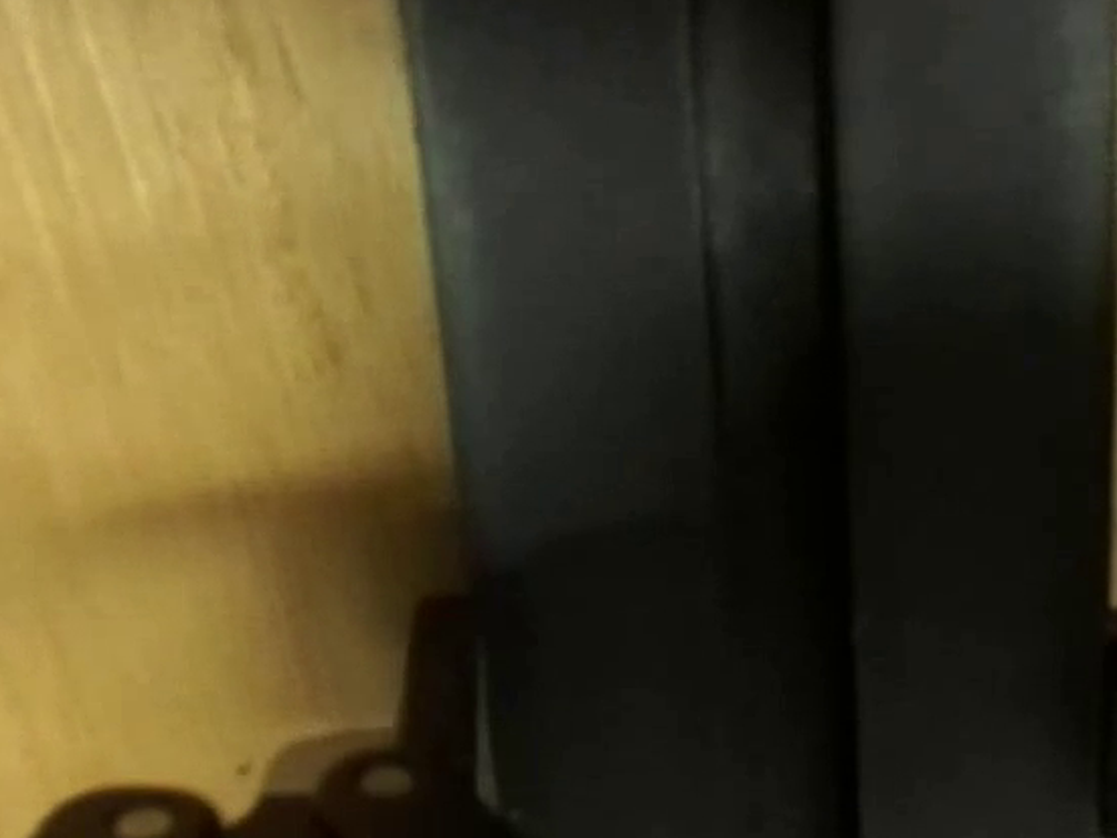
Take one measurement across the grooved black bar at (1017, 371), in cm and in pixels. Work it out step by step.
True size ~ 2.5 cm
Endpoints: (848, 371), (1111, 371)
Apparent size = 1111 - 848 = 263 px
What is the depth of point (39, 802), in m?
0.177
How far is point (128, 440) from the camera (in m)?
0.161
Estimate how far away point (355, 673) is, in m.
0.173
